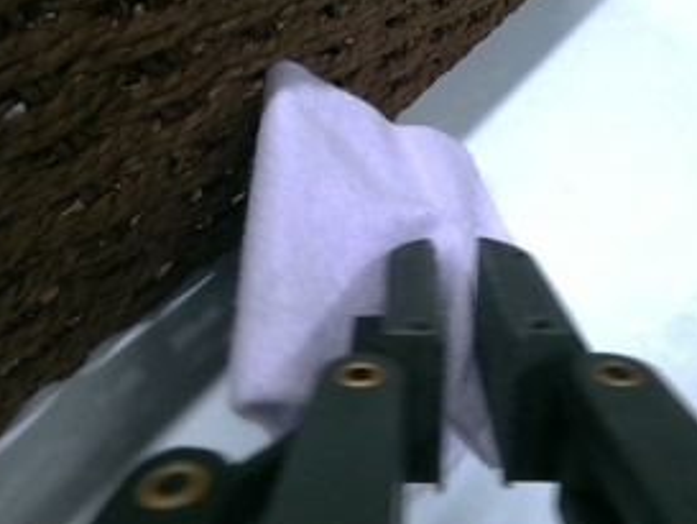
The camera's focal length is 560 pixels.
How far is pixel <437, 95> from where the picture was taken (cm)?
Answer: 21.0 cm
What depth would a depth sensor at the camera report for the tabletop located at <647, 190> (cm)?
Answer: 18.4 cm
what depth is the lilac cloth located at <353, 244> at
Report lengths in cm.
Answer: 9.8 cm
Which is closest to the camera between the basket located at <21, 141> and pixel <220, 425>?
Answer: The basket located at <21, 141>
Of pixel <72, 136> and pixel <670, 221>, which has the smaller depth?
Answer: Pixel <72, 136>
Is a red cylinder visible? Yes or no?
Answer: No
